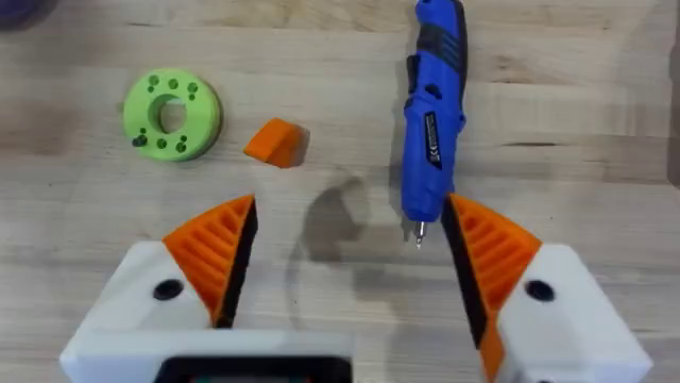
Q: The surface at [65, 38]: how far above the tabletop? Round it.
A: 0 centimetres
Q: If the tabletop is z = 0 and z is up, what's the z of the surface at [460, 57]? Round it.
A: 3 centimetres
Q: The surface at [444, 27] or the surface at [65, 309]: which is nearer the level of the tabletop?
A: the surface at [65, 309]
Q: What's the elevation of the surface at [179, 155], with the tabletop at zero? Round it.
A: 2 centimetres
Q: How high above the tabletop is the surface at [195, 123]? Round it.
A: 2 centimetres
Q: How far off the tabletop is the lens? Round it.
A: 38 centimetres
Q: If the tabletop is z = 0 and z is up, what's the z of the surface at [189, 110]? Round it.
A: 2 centimetres
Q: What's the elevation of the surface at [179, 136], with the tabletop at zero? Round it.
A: 2 centimetres
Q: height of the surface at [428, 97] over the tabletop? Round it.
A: 4 centimetres
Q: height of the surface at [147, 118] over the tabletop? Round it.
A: 2 centimetres
